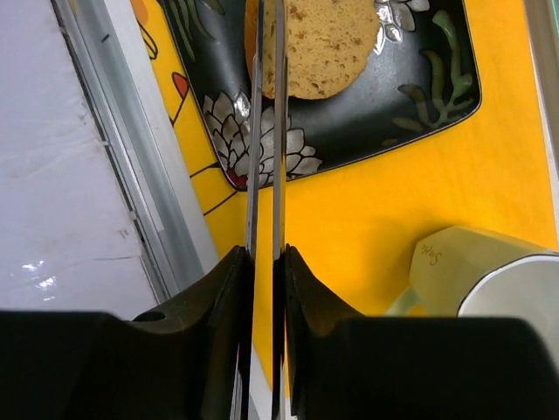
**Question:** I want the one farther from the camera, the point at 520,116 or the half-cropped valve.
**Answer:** Not in frame

**Question:** The point at 406,304 from the point at 388,200, distance, in metres?
**Answer:** 0.080

**Question:** Give the pixel coordinates of the pale yellow cup.
**Answer:** 472,271

